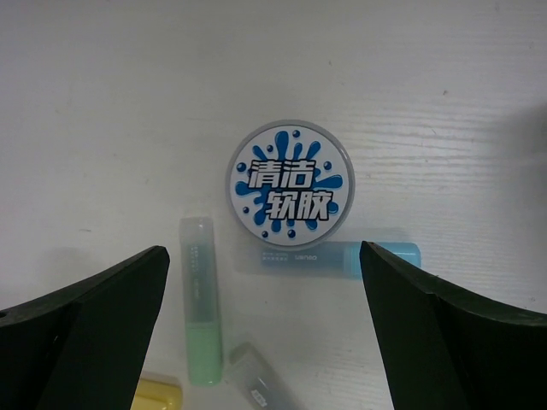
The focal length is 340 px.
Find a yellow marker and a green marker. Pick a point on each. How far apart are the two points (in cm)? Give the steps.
Yellow marker: at (152, 395), depth: about 24.4 cm
Green marker: at (203, 339), depth: about 23.2 cm
Difference in the image plane: about 6.1 cm
Depth difference = 24.4 - 23.2 = 1.2 cm
Distance = sqrt(difference in the image plane^2 + depth difference^2) = sqrt(6.1^2 + 1.2^2) = 6.2 cm
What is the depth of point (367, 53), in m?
0.220
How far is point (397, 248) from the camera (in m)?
0.205
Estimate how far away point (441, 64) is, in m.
0.211
